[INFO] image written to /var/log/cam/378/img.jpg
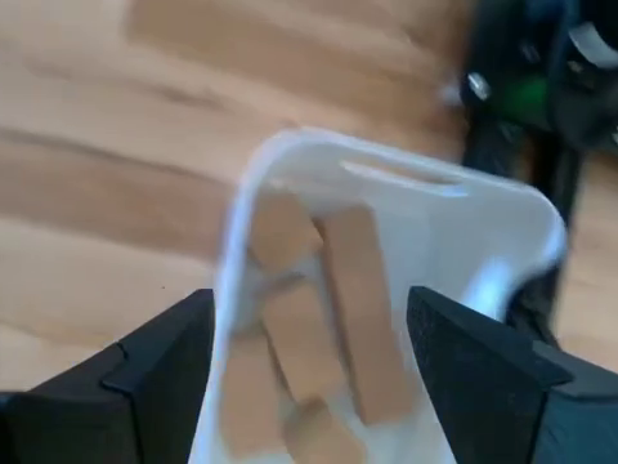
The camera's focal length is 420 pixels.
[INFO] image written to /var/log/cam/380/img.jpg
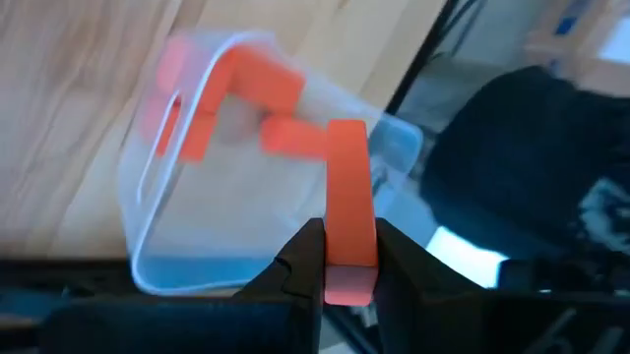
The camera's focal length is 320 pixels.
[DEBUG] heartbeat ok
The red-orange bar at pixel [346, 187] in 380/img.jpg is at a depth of 0.099 metres.
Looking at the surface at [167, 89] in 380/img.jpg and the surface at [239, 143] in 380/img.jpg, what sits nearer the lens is the surface at [167, 89] in 380/img.jpg.
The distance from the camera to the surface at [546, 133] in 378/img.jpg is 0.258 metres.
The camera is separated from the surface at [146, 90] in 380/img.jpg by 0.193 metres.
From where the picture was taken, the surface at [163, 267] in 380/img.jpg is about 0.248 metres away.
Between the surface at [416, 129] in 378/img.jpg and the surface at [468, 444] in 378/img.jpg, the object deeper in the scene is the surface at [416, 129] in 378/img.jpg.
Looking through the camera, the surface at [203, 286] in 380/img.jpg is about 0.264 metres away.
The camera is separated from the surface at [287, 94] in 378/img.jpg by 0.231 metres.
